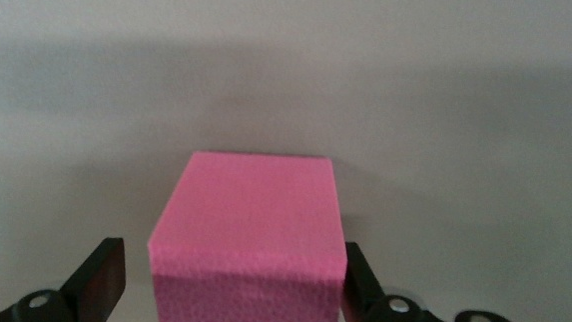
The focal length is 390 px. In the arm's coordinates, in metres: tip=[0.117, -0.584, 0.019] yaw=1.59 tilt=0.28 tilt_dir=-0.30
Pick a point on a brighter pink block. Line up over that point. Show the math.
Brighter pink block: pixel (248, 257)
Where the gripper would land: (231, 262)
Gap right in the picture ≈ 0.012 m
Gap up in the picture ≈ 0.036 m
Picture right, in the arm's axes = (cos(yaw), sin(yaw)) = (cos(1.59), sin(1.59)) = (-0.019, 1.000)
Picture up, in the arm's axes = (-sin(yaw), cos(yaw)) = (-1.000, -0.019)
Move = gap right × picture right + gap up × picture up = 0.012 × (-0.019, 1.000) + 0.036 × (-1.000, -0.019) = (-0.036, 0.011) m
Goal = tip + move = (0.117, -0.584) + (-0.036, 0.011) = (0.081, -0.573) m
Distance to move = √((-0.036)² + 0.011²) = 0.038 m
Already lined up (within 0.02 m)? 0.038 ≥ 0.02, so no
